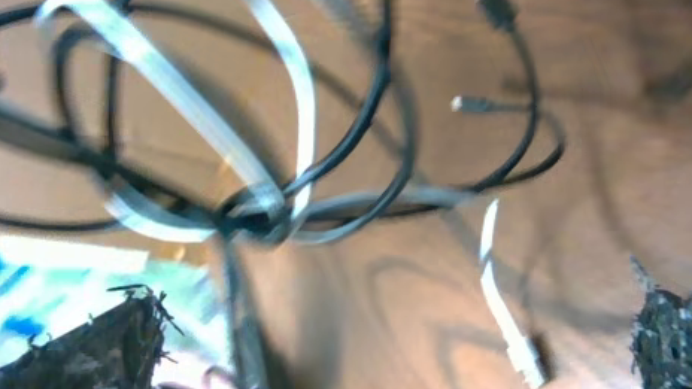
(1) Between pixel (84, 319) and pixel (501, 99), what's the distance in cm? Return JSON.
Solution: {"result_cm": 90.5}
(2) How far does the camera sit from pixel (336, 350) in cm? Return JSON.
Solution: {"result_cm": 47.1}
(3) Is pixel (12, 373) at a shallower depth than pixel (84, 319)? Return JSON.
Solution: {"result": true}
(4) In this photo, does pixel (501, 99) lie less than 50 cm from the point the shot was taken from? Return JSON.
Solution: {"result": true}
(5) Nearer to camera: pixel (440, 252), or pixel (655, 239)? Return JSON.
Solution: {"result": "pixel (655, 239)"}
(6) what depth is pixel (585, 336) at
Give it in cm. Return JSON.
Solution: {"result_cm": 24.8}
